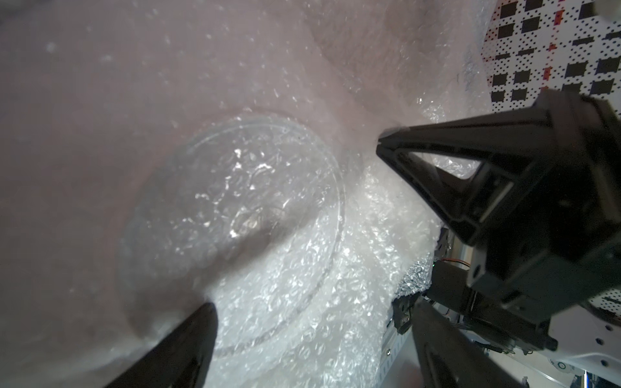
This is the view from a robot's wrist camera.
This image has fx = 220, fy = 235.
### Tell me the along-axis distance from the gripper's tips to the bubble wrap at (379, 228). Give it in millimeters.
87

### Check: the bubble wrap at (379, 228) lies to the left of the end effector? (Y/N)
N

